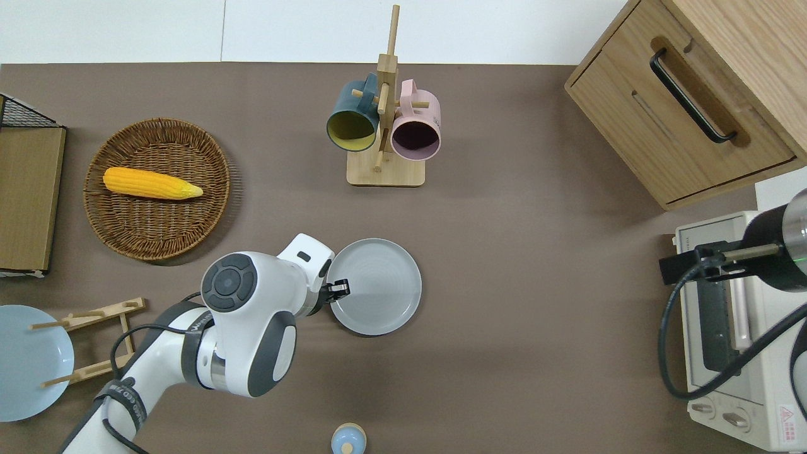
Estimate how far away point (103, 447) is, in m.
0.411
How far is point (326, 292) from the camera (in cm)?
71.9
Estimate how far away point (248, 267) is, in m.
0.509
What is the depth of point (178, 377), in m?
0.540
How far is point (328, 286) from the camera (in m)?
0.733
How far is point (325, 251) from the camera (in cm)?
65.3
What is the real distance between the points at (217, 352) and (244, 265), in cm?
11.0
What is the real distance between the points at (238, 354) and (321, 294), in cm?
19.8
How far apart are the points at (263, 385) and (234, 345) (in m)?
0.063
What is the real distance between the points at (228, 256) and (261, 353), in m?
0.121
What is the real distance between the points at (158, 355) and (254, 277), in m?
0.156
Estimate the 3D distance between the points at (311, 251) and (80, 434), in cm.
33.2
